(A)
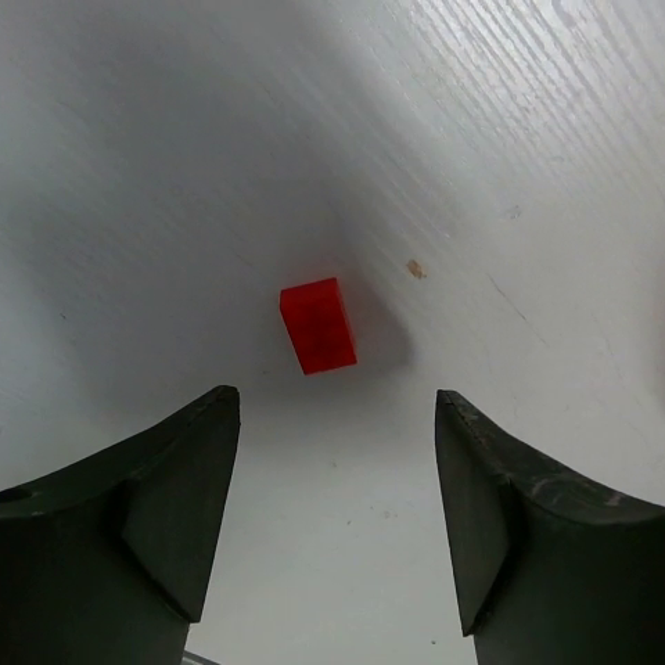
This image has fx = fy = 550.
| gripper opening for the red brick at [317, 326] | 17 millimeters |
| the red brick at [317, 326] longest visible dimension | 26 millimeters |
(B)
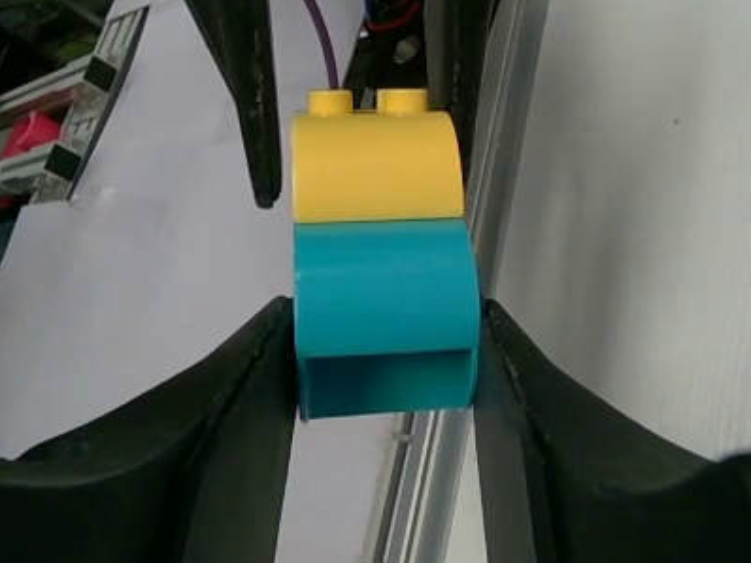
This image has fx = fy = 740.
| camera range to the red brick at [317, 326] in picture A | 149 millimeters |
